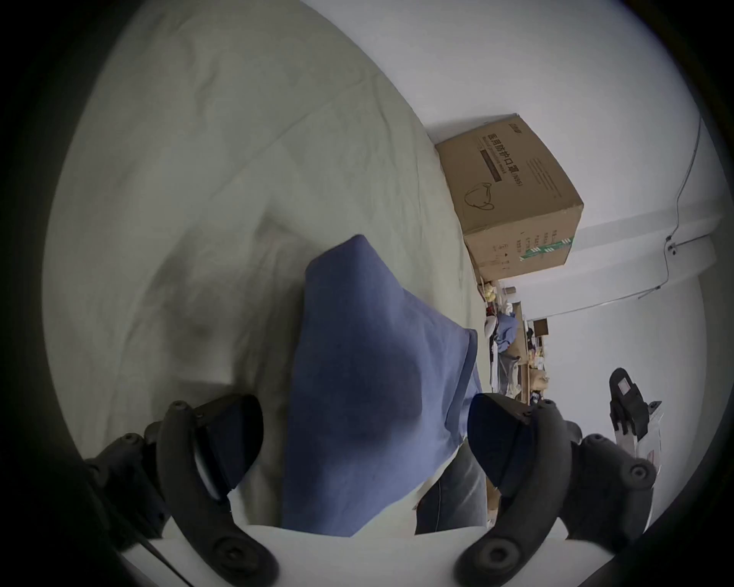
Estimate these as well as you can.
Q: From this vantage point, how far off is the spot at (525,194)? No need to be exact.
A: Maybe 60 centimetres.
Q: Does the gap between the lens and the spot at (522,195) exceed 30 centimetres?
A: Yes
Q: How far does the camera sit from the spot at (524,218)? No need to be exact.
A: Estimated at 59 centimetres.
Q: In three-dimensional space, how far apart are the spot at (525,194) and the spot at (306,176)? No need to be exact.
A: It's about 83 centimetres.
